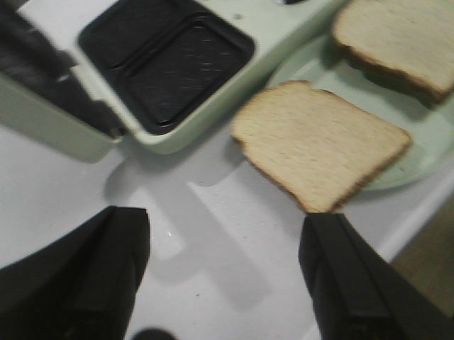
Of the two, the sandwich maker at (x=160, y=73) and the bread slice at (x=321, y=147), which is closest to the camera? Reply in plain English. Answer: Between the sandwich maker at (x=160, y=73) and the bread slice at (x=321, y=147), the one closer to the camera is the bread slice.
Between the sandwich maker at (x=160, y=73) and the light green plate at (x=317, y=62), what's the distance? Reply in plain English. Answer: Measured in 3D, the distance from the sandwich maker at (x=160, y=73) to the light green plate at (x=317, y=62) is 169 mm.
